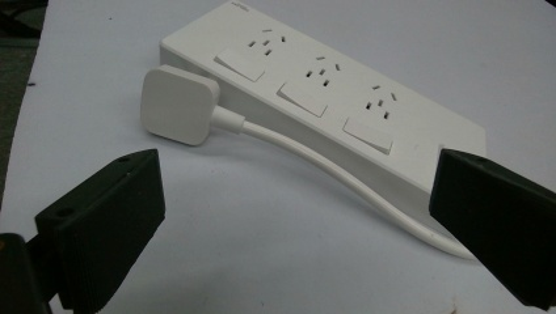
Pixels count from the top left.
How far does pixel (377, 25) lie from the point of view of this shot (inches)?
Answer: 11.9 in
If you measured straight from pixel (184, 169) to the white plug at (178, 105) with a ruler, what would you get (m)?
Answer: 0.033 m
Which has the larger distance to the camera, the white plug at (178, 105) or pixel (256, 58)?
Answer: pixel (256, 58)
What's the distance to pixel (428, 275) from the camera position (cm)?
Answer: 14.6 cm
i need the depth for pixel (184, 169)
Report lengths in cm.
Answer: 14.8 cm
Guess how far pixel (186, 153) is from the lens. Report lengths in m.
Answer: 0.154 m
